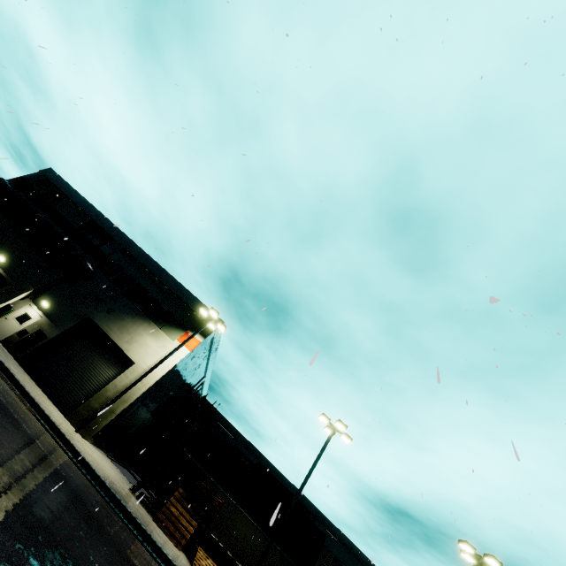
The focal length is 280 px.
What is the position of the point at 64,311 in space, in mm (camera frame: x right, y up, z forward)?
(-15432, -2026, 19953)

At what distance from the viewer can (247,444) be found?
37562 millimetres

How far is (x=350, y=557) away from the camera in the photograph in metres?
33.8

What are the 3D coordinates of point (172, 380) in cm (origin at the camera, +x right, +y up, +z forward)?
(-877, -779, 2255)

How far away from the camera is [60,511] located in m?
5.82

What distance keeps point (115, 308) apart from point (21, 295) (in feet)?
19.3

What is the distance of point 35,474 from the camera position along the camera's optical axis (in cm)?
625

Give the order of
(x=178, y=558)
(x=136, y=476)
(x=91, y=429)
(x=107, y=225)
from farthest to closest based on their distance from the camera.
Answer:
(x=136, y=476) → (x=107, y=225) → (x=91, y=429) → (x=178, y=558)

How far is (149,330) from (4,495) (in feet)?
57.0

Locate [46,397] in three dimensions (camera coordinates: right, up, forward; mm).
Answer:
(-13048, -6317, 15609)

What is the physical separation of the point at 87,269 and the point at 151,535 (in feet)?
60.0

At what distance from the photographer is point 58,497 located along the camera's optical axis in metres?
6.37

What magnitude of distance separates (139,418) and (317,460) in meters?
14.0

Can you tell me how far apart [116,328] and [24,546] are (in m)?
18.5

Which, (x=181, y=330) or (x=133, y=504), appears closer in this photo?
(x=133, y=504)

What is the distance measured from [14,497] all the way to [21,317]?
1961 centimetres

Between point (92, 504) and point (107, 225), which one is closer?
point (92, 504)

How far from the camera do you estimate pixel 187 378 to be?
2597 cm

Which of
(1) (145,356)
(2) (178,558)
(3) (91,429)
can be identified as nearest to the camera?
(2) (178,558)

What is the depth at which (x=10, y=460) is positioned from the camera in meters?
5.64

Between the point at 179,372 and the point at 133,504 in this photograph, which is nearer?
the point at 133,504

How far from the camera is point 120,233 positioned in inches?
982

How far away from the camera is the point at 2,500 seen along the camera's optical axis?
4242 millimetres
